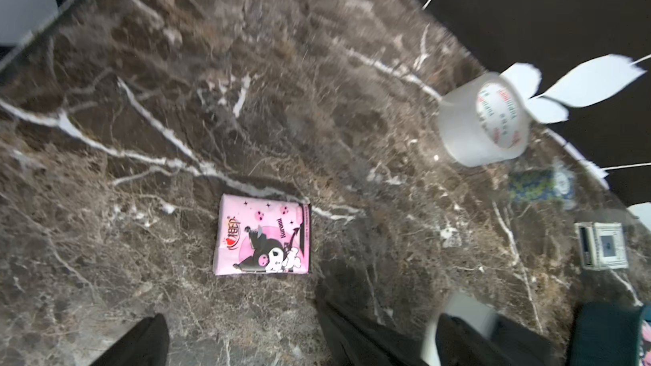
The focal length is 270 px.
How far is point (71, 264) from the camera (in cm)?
17.7
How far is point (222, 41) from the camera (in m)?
0.242
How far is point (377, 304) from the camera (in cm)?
26.0
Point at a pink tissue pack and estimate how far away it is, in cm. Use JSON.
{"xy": [264, 230], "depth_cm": 20.1}
